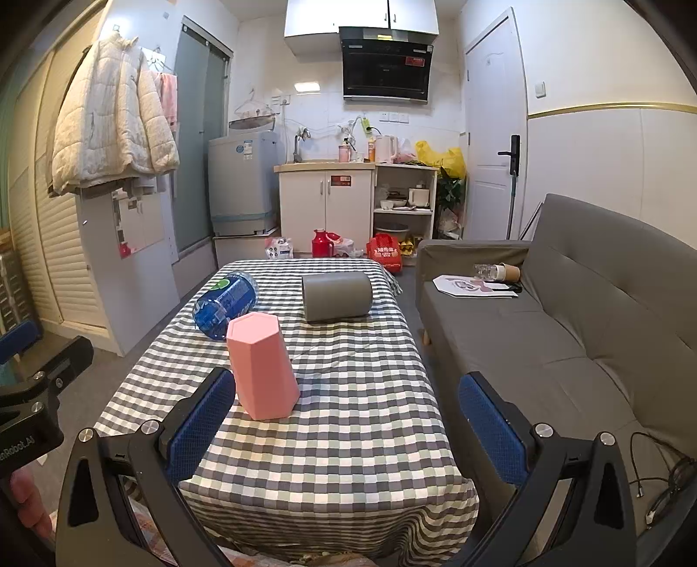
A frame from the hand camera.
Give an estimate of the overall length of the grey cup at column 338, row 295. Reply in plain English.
The longest visible dimension of the grey cup at column 338, row 295 is 10.4 centimeters.
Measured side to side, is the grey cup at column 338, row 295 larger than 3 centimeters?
Yep
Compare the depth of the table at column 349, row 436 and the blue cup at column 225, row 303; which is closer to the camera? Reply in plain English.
In the comparison between the table at column 349, row 436 and the blue cup at column 225, row 303, the closer to the camera is the table.
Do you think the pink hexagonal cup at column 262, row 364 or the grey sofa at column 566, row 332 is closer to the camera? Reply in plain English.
In this photo, of the pink hexagonal cup at column 262, row 364 and the grey sofa at column 566, row 332, the one closer to the camera is the pink hexagonal cup.
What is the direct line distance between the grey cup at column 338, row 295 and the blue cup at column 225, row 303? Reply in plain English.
Going straight from the grey cup at column 338, row 295 to the blue cup at column 225, row 303 covers 16.2 centimeters.
